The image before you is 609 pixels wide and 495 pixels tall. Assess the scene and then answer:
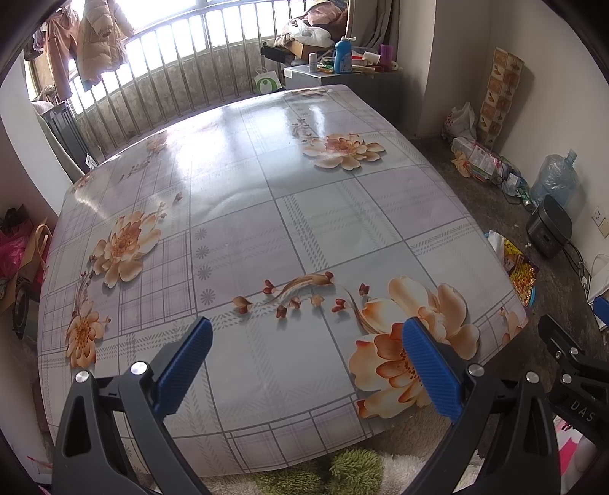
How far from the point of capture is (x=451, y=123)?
1.075m

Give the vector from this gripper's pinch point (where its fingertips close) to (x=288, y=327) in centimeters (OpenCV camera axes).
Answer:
(-1.2, 1.9, 4.4)

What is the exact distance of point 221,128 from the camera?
1.229 feet

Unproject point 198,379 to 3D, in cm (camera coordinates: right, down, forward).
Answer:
(-8.3, 9.5, 15.0)

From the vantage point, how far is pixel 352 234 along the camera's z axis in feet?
0.729

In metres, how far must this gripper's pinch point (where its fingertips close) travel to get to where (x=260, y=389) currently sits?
0.071

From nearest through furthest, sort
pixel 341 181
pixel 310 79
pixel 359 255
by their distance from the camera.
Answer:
pixel 359 255, pixel 341 181, pixel 310 79

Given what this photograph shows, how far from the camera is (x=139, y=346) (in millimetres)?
165

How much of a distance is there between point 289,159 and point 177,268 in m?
0.199

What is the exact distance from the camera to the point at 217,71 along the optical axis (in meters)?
1.528

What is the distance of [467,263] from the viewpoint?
194 mm

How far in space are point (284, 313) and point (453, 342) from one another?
5.63 inches

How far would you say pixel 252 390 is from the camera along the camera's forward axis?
0.482 feet

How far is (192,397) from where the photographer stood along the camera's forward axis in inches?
5.58

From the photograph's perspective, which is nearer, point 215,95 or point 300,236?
point 300,236

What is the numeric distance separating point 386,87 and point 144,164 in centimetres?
122.8

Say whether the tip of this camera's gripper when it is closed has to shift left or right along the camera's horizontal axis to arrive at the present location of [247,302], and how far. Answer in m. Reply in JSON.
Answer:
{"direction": "left", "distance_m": 0.047}

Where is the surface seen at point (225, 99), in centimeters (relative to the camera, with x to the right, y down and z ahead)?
(-76.8, -152.6, 179.4)

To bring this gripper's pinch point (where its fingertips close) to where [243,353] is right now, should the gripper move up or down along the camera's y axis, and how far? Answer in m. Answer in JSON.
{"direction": "down", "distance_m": 0.039}

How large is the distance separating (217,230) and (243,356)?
134mm

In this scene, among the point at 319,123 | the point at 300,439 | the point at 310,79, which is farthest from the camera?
the point at 310,79

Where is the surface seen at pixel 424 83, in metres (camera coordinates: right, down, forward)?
(0.684, -0.981, 0.921)

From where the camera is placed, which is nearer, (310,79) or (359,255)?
(359,255)

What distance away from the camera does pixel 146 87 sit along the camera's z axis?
1313 millimetres

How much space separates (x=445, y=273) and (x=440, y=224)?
2.49 inches

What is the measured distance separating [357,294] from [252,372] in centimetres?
10.4

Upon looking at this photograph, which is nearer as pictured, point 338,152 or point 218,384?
point 218,384
